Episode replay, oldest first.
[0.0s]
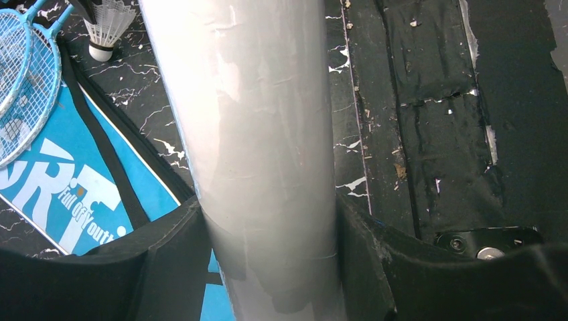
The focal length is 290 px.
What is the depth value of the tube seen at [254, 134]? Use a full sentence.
From the lens, the tube seen at [254, 134] is about 3.5 inches away.
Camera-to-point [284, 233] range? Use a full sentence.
The distance between the lens and point [284, 233] is 4.1 inches.
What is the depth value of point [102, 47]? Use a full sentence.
In this image, the depth of point [102, 47] is roughly 14.5 inches.
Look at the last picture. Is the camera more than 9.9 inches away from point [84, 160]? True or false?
true
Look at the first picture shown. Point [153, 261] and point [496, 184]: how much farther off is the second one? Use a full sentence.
The depth gap between point [153, 261] and the farther point [496, 184] is 6.0 inches.
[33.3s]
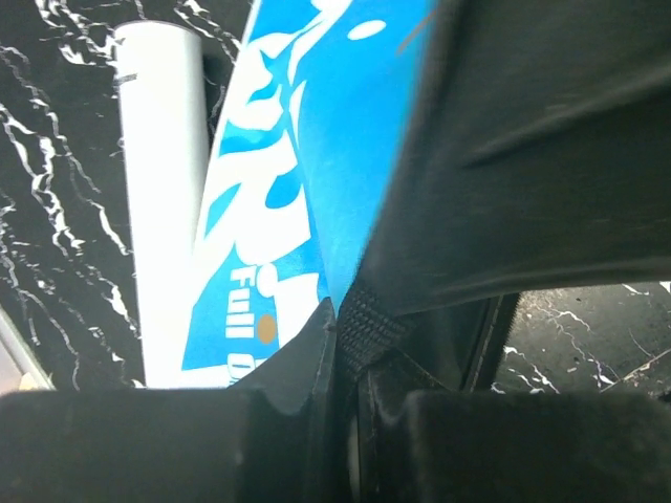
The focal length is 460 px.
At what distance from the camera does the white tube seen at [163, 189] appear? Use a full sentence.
From the lens, the white tube seen at [163, 189] is about 13.9 inches away.
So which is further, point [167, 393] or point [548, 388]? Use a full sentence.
Of the pair point [167, 393] and point [548, 388], the one farther out is point [548, 388].
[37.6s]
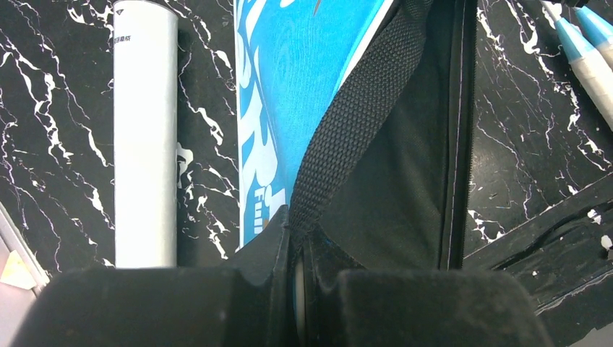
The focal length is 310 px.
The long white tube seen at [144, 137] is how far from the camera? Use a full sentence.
In camera coordinates, the long white tube seen at [144, 137] has a depth of 13.2 inches.
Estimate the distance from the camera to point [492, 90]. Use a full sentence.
The camera depth at point [492, 90] is 14.6 inches.
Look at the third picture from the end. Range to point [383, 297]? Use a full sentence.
The camera is separated from point [383, 297] by 3.0 inches.
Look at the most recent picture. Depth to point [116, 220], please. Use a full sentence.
Point [116, 220] lies at roughly 13.5 inches from the camera.
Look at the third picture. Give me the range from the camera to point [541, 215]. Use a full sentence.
From the lens, point [541, 215] is about 14.8 inches away.
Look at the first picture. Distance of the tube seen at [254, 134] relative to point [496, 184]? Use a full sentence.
The 3D distance between point [496, 184] and the tube seen at [254, 134] comes to 8.9 inches.
